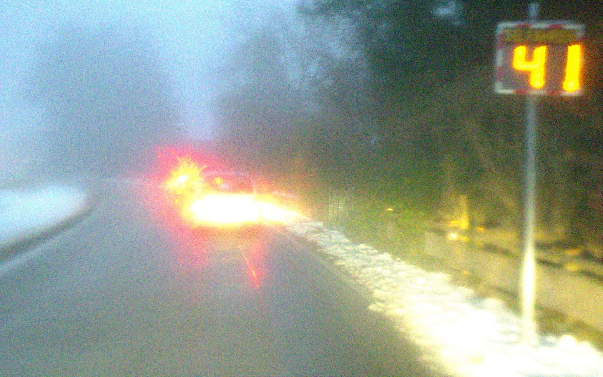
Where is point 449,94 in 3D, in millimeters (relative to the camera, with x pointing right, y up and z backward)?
(1570, 937, -11262)

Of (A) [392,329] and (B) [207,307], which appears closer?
(A) [392,329]

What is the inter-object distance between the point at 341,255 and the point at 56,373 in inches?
441

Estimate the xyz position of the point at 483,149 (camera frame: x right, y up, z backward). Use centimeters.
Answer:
(212, 41, -1234)

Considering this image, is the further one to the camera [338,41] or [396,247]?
[338,41]

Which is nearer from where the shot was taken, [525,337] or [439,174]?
[525,337]

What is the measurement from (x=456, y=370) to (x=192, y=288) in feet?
20.2

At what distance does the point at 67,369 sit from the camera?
27.2ft

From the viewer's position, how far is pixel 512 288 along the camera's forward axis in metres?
11.1

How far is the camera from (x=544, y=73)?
8.31m

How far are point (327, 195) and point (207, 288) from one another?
1448 cm

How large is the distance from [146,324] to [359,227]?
474 inches

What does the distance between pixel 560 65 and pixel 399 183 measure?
10221mm

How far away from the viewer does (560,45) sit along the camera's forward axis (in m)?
8.30

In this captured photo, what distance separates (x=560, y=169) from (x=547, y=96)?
98.1 inches

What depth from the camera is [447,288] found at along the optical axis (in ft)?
44.3

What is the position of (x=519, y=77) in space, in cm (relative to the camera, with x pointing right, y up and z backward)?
(170, 82, -830)

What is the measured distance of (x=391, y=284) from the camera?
545 inches

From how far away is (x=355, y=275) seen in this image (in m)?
15.8

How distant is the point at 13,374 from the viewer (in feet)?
25.7

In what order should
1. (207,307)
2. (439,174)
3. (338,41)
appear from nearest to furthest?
(207,307) → (439,174) → (338,41)

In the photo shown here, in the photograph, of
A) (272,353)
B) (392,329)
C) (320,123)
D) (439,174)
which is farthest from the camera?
(320,123)

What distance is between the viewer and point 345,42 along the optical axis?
21719mm
